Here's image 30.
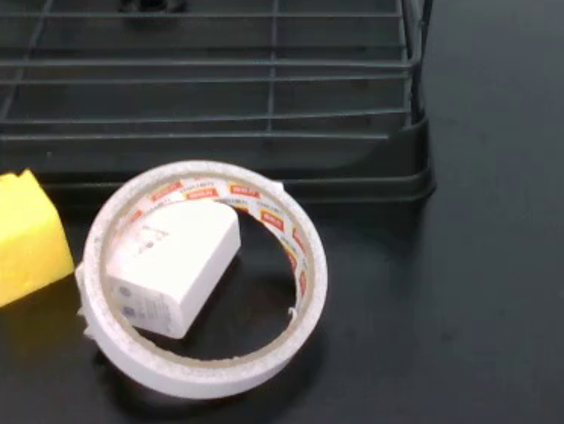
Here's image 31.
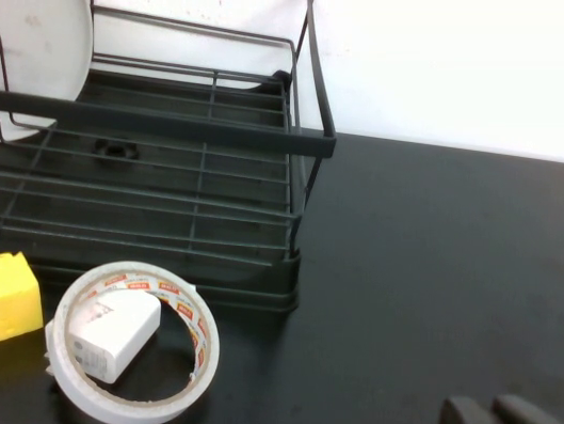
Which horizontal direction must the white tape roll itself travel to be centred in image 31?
Right
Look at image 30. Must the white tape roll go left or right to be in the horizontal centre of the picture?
Right
